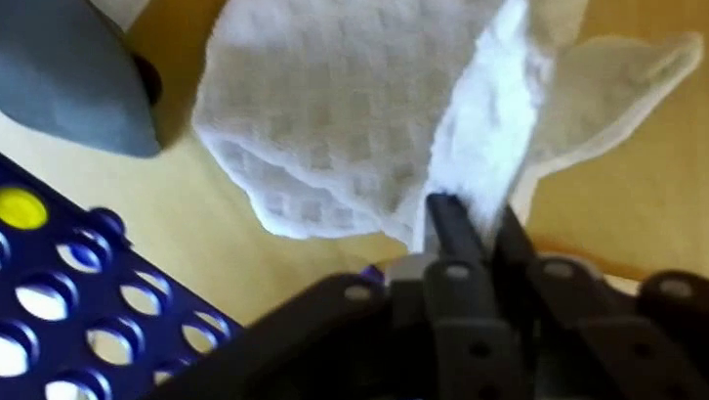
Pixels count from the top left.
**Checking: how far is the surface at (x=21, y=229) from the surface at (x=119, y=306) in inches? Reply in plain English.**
Around 2.2 inches.

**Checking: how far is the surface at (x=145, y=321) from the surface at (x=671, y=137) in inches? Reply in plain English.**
Around 9.9 inches.

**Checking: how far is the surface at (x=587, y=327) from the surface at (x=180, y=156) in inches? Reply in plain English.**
Around 12.1 inches.

